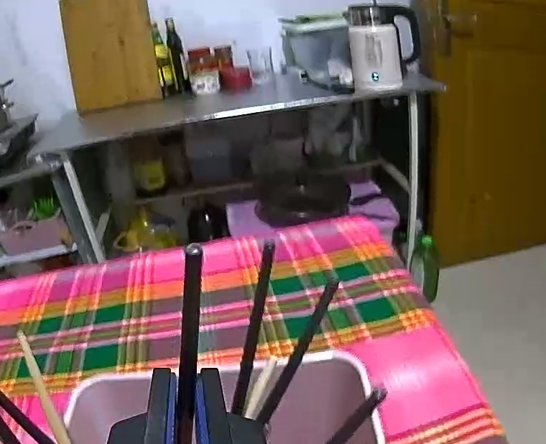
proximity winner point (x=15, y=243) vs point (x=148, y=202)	point (x=15, y=243)
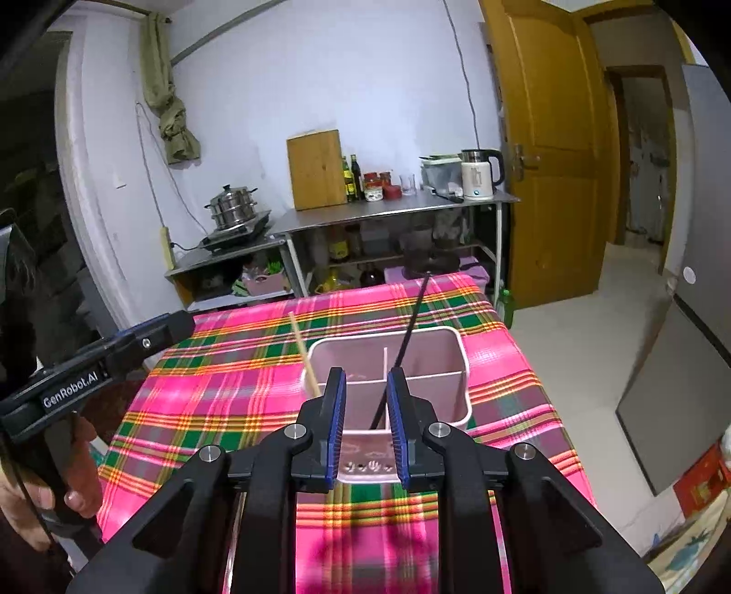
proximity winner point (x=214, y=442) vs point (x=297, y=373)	point (x=214, y=442)
